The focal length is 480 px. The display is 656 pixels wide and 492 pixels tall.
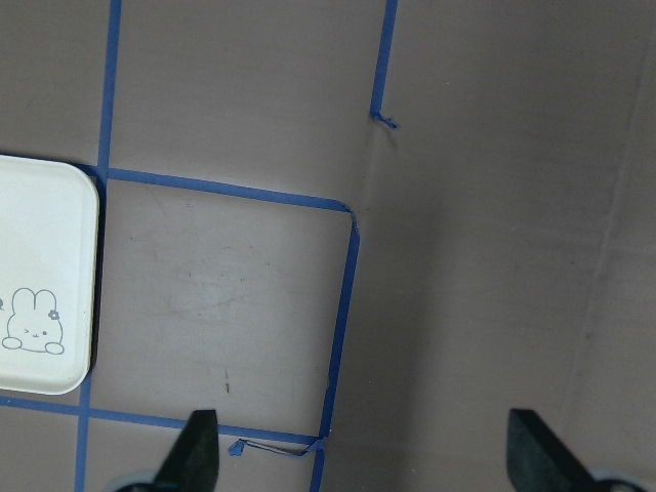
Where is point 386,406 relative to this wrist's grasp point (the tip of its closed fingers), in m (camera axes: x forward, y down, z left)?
(0.320, 0.103, -0.044)

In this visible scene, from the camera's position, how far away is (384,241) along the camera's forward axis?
45.4 centimetres

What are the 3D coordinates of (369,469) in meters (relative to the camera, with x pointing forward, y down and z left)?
(0.491, 0.229, -0.040)

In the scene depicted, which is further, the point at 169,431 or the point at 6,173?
the point at 169,431

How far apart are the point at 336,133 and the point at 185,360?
0.867 feet

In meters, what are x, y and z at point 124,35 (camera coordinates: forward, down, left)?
(0.421, -0.189, 0.183)

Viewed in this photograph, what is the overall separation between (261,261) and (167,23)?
0.752 ft

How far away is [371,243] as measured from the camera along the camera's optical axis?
454 millimetres

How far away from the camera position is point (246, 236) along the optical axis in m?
0.45

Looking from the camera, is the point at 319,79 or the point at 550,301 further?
the point at 550,301

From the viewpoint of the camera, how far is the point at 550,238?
45.7 centimetres

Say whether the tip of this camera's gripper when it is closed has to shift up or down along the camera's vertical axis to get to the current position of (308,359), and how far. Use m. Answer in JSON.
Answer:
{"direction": "down", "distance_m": 0.053}

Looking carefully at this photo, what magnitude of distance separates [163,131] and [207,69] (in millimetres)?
69

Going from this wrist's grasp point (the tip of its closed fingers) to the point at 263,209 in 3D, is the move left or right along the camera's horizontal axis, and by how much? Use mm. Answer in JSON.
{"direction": "left", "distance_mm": 75}

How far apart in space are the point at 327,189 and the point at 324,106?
7.5 centimetres

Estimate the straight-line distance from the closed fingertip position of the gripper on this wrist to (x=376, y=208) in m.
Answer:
0.31

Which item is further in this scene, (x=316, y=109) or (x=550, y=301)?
(x=550, y=301)

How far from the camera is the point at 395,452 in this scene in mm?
488

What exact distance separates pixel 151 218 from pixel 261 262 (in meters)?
0.11

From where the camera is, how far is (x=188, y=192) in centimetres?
44.4

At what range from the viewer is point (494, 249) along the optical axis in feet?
1.50

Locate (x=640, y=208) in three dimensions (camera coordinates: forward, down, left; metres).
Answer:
(0.455, -0.038, -0.297)

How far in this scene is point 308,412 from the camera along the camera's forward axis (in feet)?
1.57

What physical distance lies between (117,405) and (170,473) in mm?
418

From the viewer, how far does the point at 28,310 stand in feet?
1.50
